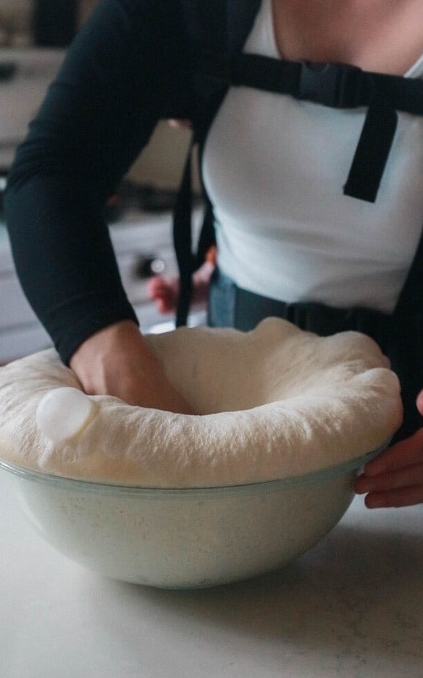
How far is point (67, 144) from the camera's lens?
68cm

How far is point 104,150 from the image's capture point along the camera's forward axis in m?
0.73

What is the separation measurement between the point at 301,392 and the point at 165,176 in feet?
6.46

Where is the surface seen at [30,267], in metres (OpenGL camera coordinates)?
(-0.15, 0.06, -0.62)

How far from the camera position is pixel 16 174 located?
0.68 meters

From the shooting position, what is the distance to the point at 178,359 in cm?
60

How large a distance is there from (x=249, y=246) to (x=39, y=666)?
0.46 metres

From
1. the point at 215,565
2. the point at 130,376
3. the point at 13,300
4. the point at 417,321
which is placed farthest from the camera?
the point at 13,300

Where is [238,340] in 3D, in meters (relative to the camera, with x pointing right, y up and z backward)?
(0.02, 0.00, -0.61)

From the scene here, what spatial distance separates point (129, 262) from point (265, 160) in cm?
129

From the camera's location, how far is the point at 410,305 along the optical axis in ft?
2.15

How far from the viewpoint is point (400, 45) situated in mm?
662

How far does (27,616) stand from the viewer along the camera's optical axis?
1.47 ft

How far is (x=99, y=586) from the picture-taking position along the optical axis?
477 millimetres

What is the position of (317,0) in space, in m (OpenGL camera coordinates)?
(0.10, 0.32, -0.69)

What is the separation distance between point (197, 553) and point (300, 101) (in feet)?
1.41

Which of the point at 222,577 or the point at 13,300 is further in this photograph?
the point at 13,300

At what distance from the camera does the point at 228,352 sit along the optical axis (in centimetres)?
61

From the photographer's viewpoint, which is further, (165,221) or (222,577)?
(165,221)

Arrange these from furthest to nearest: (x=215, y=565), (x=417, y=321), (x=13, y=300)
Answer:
(x=13, y=300)
(x=417, y=321)
(x=215, y=565)

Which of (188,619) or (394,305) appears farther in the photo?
(394,305)

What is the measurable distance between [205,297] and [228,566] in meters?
0.64

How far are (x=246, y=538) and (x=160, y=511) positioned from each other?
0.06 metres
